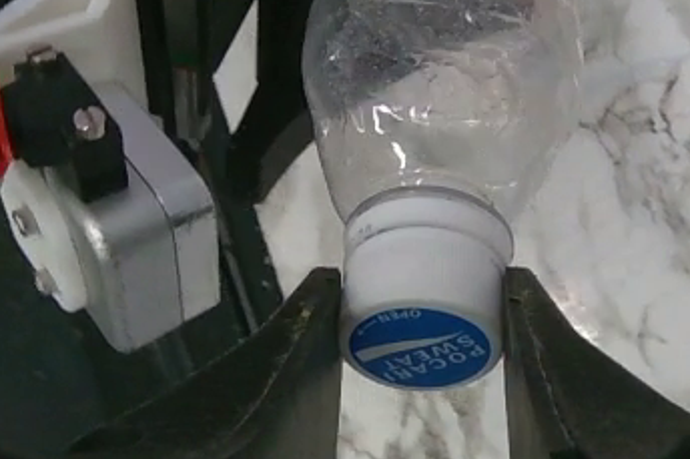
Operator: Cutting away the image from the bottom up, is the bottle near (442, 57) gone before the cap near (428, 253)?
Robot: no
Operator: Turn the image upside down: which of the bottle near (442, 57) or the cap near (428, 253) would now appear higher?
Robot: the cap
